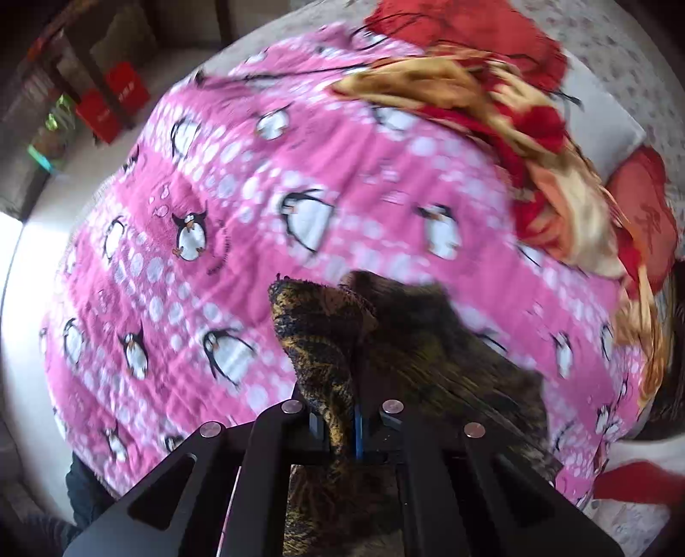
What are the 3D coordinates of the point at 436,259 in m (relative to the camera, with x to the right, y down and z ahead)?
(0.076, -0.023, 0.204)

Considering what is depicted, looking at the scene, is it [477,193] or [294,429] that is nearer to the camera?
[294,429]

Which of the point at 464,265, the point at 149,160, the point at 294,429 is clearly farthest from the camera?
the point at 149,160

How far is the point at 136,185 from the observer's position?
0.738ft

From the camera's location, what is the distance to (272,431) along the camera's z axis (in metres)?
0.066

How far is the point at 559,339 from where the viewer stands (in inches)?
7.71

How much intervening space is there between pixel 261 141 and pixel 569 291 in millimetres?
355

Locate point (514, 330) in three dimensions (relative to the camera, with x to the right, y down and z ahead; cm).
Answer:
(15.3, 3.7, 19.7)

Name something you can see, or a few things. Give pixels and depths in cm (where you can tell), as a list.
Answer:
- blanket (343, 180): 20.8 cm
- garment (317, 334)

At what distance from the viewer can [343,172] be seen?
209 millimetres

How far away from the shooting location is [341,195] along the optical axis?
208 mm

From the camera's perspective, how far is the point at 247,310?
0.226m

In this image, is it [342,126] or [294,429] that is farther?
[342,126]

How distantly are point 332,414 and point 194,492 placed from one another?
0.160 ft

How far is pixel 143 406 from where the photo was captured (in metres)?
0.206

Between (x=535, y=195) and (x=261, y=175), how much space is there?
0.259m

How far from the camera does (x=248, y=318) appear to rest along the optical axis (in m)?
0.225

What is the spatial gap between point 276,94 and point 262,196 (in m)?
0.128
